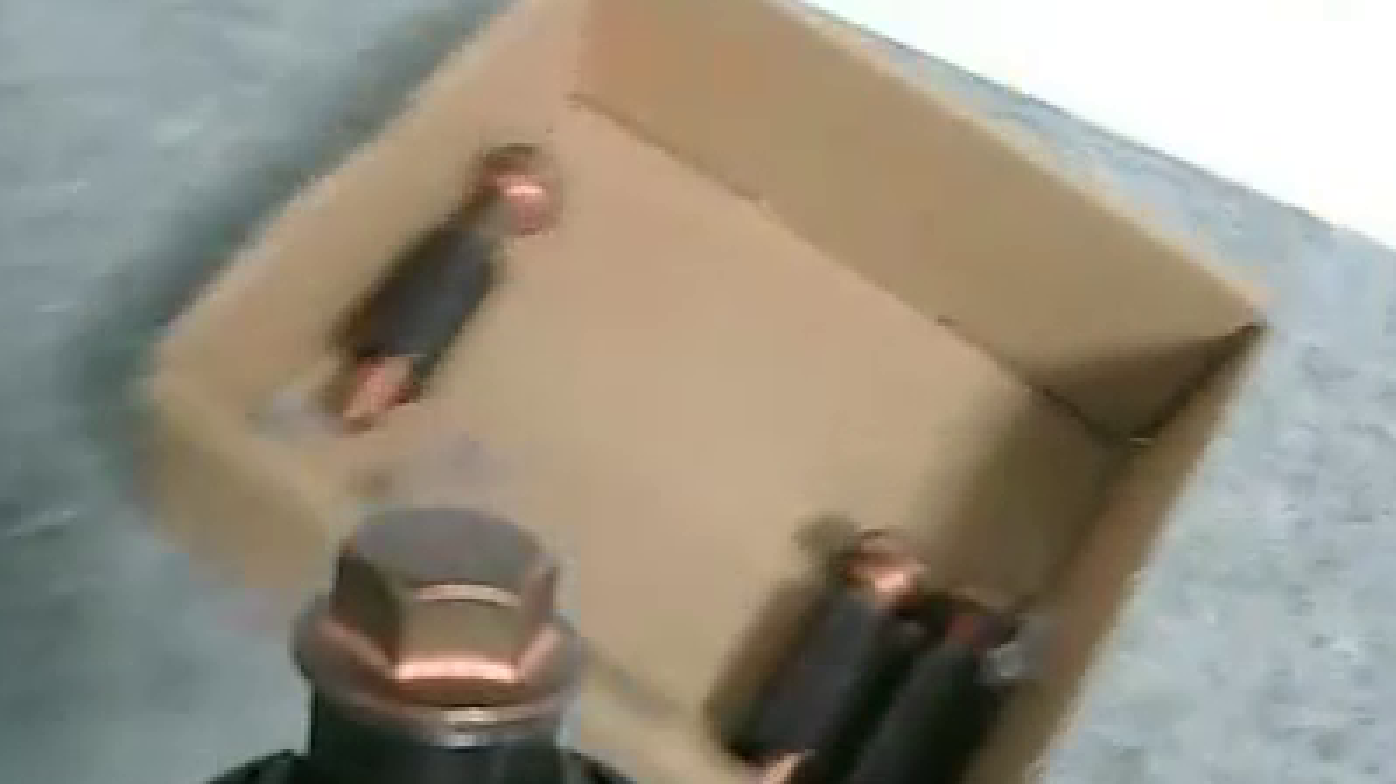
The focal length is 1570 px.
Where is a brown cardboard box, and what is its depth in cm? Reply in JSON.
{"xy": [813, 306], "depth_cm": 34.3}
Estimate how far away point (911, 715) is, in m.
0.28
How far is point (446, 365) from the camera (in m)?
0.32
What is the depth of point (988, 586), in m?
0.32
